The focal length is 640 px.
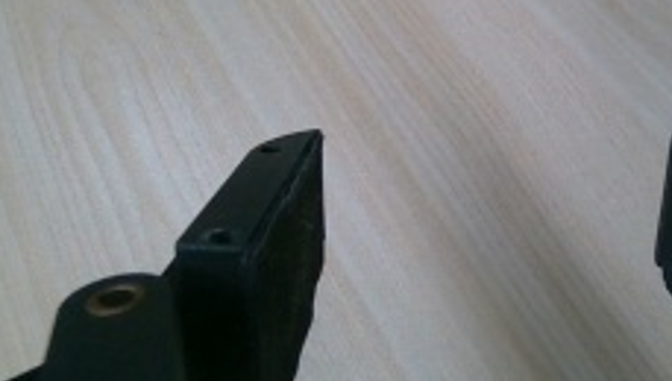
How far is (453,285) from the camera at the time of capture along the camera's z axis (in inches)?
6.22

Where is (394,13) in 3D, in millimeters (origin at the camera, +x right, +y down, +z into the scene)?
(17, -51, 180)

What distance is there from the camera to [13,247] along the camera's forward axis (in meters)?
0.200

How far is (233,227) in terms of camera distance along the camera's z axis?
76 millimetres

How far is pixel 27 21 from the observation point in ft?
0.720

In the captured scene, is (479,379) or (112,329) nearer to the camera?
(112,329)

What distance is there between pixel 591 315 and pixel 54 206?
15.2 centimetres

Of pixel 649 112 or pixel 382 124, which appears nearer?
pixel 649 112

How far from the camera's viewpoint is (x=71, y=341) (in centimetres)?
6.7

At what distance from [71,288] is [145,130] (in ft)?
0.157

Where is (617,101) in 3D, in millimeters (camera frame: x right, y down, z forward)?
(72, -23, 154)

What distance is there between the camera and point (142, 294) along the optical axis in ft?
0.239

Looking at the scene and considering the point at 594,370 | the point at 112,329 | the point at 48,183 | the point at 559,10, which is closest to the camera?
the point at 112,329

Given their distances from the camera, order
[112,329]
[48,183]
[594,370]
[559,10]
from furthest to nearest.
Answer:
[48,183] > [559,10] > [594,370] > [112,329]

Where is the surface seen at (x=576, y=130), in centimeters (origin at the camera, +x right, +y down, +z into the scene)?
(6.2, -1.5, 15.6)

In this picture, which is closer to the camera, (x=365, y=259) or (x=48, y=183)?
(x=365, y=259)

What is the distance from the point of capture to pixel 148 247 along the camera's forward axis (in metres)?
0.186

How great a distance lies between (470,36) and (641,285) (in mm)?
79

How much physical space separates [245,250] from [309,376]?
10.1cm

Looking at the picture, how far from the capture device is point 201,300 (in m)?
0.073

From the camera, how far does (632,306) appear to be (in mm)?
144

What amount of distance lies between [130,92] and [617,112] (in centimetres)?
14.1

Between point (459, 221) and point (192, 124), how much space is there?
8.3 centimetres
